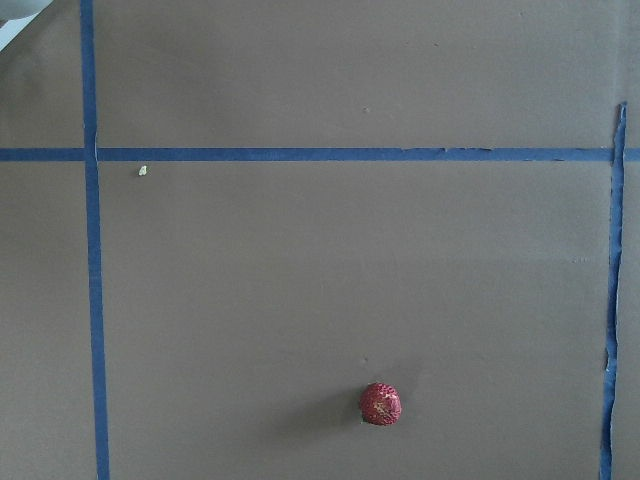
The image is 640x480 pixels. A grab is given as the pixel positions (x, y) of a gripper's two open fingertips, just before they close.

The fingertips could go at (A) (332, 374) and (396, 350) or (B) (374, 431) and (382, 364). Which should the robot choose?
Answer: B

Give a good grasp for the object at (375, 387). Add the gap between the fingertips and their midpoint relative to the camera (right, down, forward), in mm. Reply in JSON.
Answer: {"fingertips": [[345, 409], [408, 386]], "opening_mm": 52, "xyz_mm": [43, 119, 355]}

